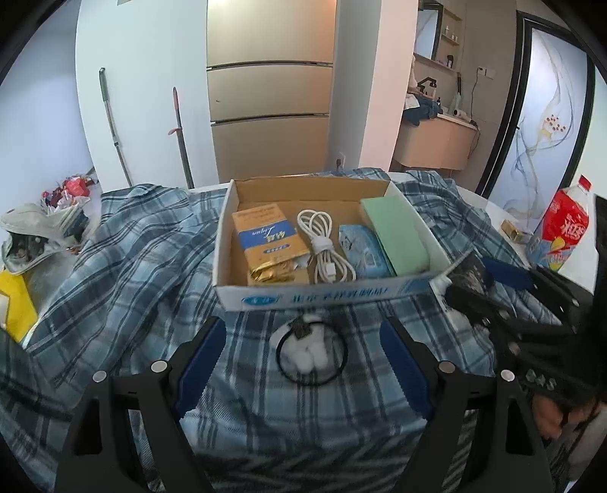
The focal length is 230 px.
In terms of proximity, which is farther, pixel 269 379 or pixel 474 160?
pixel 474 160

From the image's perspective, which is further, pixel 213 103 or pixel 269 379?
pixel 213 103

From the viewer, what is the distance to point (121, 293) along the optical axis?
184 millimetres

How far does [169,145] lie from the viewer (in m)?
1.185

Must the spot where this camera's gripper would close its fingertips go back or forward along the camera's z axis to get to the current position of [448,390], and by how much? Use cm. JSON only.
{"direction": "back", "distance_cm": 7.5}

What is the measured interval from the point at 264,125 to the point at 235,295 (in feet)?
2.972

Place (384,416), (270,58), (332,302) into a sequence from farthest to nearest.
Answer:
(270,58) → (332,302) → (384,416)

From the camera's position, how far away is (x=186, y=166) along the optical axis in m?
1.040

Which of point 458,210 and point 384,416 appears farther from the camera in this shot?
point 458,210

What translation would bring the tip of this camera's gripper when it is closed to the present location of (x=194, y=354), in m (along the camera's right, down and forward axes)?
(-0.041, 0.003, -0.054)

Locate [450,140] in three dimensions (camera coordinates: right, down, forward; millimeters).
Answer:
(1012, -795, 1229)

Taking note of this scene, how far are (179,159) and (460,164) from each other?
2.054 m

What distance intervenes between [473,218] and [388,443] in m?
0.332

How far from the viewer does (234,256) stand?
10.01 inches

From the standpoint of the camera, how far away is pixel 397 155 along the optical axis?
133.8 centimetres

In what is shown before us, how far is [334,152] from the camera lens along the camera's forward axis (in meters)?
1.479

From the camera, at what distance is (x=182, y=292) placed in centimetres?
21.4

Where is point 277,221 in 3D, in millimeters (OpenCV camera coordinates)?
(-27, -35, 235)

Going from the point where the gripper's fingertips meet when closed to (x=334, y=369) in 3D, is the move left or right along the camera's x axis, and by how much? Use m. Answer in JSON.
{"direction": "right", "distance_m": 0.023}

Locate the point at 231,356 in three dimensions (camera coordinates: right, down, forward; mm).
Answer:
(-60, 84, 176)

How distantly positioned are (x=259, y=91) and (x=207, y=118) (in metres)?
0.605

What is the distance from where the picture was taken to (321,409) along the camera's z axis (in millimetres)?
151

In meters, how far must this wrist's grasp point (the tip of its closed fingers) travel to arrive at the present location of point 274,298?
0.070

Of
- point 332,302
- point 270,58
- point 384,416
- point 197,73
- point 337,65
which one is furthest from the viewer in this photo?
point 337,65

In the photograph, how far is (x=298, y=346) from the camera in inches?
6.66

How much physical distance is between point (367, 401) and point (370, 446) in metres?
0.043

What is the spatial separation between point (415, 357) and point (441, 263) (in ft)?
0.637
